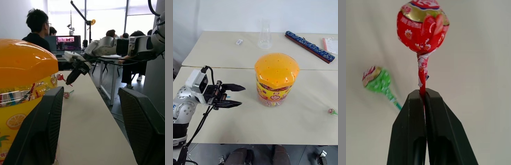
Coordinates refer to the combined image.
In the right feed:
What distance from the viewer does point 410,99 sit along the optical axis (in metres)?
0.078

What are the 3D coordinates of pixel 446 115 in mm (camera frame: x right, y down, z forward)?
(9, 16, 69)

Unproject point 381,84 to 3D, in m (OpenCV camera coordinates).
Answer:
(-0.042, 0.002, 0.119)

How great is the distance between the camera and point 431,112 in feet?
0.229

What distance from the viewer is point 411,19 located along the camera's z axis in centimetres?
6.6

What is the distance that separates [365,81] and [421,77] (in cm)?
6.3

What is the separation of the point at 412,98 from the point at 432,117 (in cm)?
1.9

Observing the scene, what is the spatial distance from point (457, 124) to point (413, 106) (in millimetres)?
24

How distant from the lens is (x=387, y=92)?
12.2cm

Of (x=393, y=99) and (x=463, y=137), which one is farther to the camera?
(x=393, y=99)

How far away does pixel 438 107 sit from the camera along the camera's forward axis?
7.3 cm

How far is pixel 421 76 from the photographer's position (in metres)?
0.083

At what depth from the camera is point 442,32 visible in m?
0.072

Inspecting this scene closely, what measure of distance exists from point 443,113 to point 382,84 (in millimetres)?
71

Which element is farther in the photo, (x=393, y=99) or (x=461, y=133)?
(x=393, y=99)

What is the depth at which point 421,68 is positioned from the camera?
0.265 feet

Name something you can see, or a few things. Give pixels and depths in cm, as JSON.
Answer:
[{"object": "red lollipop", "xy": [422, 25], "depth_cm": 6.6}]
